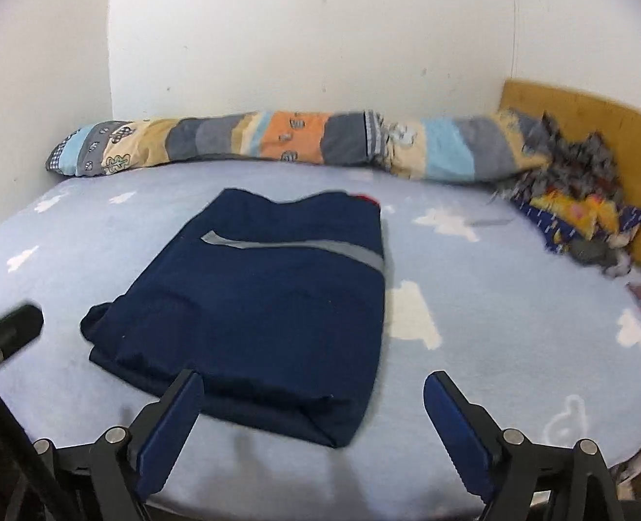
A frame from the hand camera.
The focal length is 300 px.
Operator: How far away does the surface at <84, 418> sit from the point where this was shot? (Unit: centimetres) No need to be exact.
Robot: 18
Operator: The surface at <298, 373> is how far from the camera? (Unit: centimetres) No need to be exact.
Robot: 20
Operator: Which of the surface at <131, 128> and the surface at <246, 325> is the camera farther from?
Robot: surface at <131, 128>
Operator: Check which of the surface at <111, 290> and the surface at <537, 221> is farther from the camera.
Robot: surface at <537, 221>
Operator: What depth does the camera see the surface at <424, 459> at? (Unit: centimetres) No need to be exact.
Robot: 19
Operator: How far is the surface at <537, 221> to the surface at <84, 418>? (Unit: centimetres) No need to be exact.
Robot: 83
